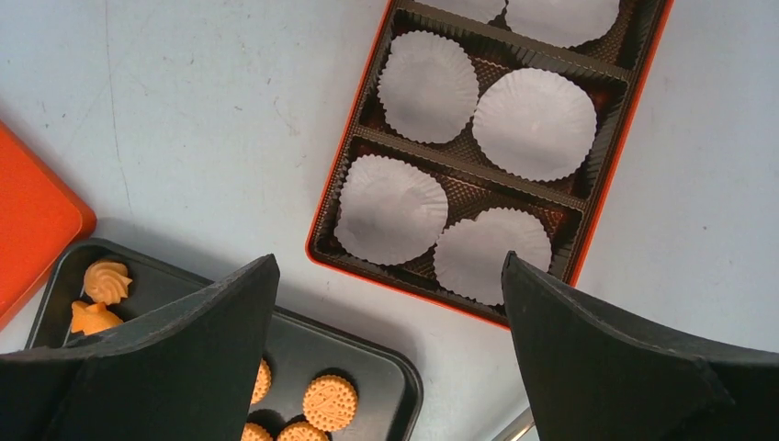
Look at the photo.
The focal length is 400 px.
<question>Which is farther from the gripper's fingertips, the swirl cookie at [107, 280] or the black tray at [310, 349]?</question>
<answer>the swirl cookie</answer>
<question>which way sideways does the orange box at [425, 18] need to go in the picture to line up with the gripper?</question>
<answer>left</answer>
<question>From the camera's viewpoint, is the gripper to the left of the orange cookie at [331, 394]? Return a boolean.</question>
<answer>false</answer>
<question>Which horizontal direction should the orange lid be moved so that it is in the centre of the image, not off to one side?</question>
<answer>right</answer>
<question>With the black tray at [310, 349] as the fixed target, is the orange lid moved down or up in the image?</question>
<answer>down</answer>
